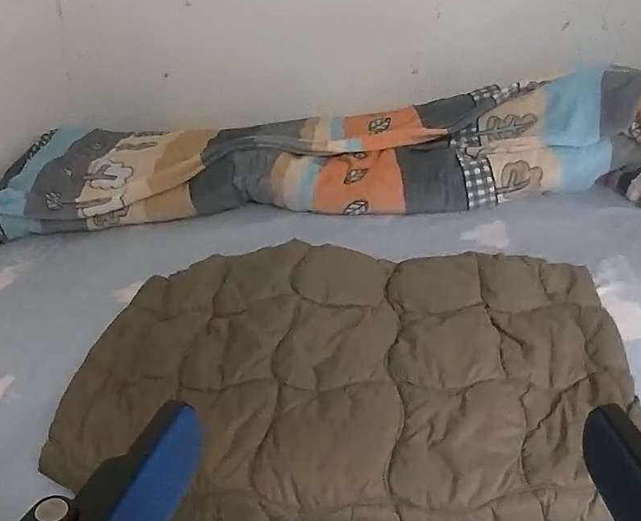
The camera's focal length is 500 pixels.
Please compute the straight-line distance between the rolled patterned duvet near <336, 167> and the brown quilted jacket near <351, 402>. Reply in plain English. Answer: Straight-line distance, the rolled patterned duvet near <336, 167> to the brown quilted jacket near <351, 402>: 66.9 cm.
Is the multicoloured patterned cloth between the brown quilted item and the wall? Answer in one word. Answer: Yes
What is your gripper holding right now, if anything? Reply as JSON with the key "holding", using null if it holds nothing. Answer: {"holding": null}
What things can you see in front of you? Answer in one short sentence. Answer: I can see a brown quilted item, a bunched-up patterned cloth, a light blue sheet with pale shapes, and a plain wall.
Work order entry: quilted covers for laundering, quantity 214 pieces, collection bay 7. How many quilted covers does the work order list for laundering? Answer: 214 pieces
